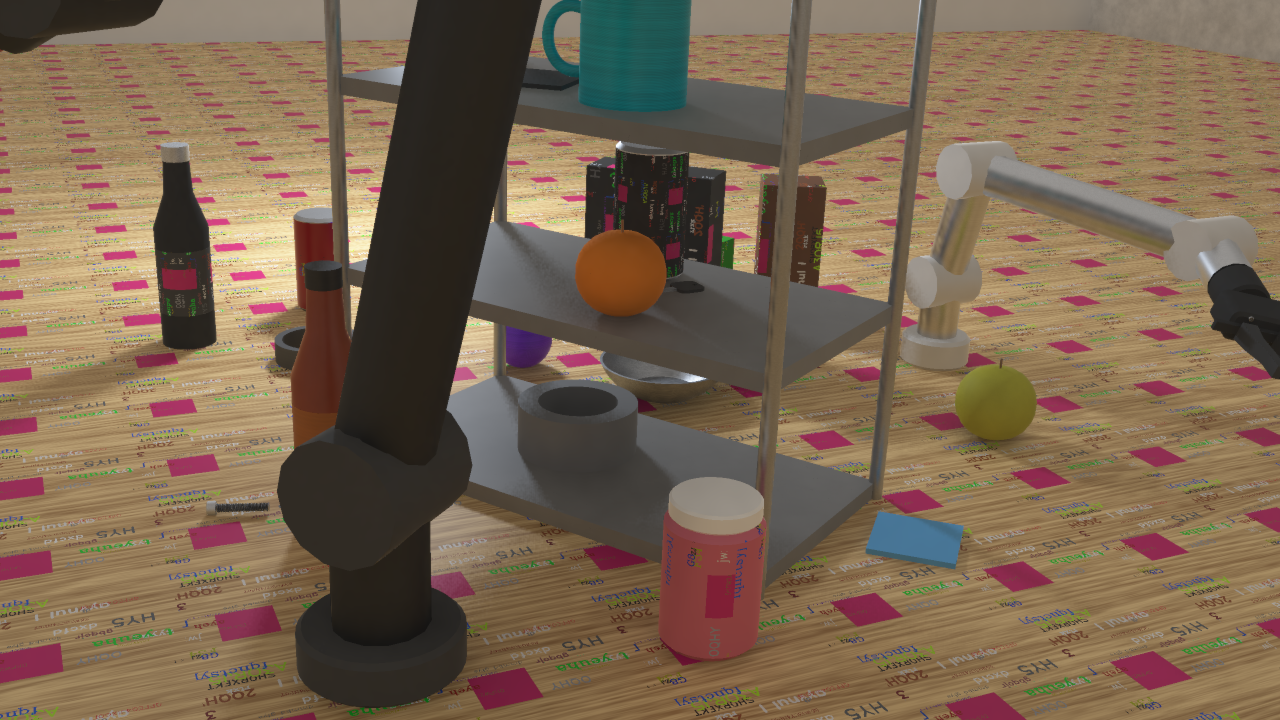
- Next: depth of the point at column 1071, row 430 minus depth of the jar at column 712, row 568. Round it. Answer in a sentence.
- The depth offset of the point at column 1071, row 430 relative to the jar at column 712, row 568 is 0.5 metres.
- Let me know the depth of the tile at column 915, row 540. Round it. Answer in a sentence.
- Seen from the camera, the tile at column 915, row 540 lies at a depth of 1.2 metres.
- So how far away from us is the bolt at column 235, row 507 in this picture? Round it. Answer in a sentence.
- Judging by eye, the bolt at column 235, row 507 is 1.2 metres from the camera.
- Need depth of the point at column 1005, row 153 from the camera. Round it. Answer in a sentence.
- The point at column 1005, row 153 sits 1.5 metres from the camera.
